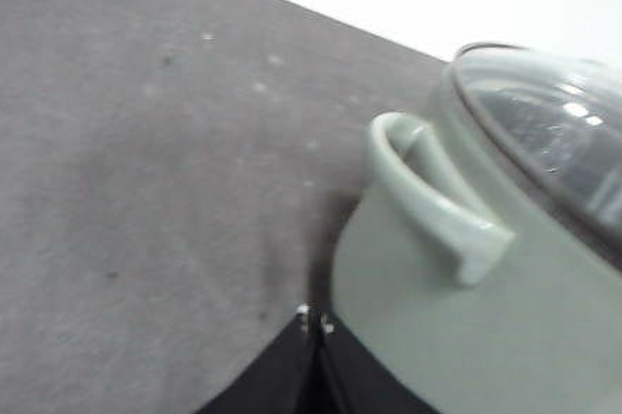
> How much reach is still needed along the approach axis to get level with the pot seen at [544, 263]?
Still 0.073 m.
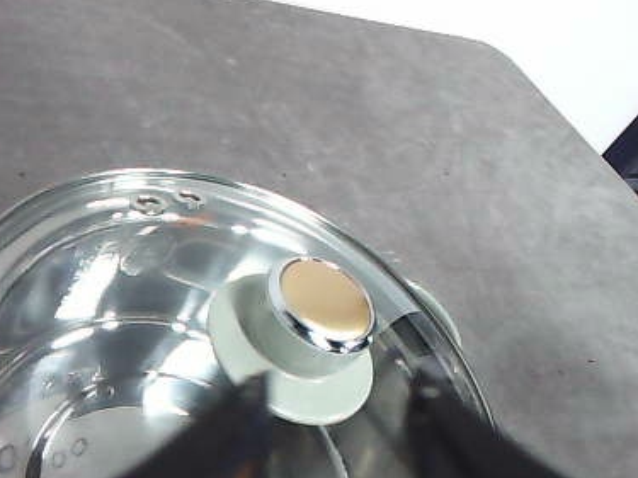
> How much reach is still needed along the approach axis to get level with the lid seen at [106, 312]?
Still 0.206 m.
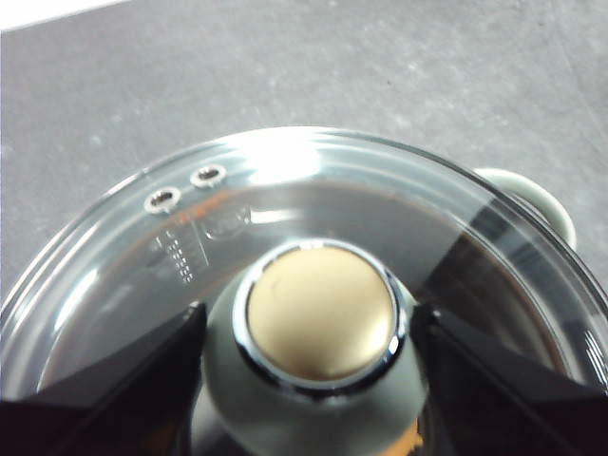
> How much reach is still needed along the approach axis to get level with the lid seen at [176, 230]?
Still 0.073 m.
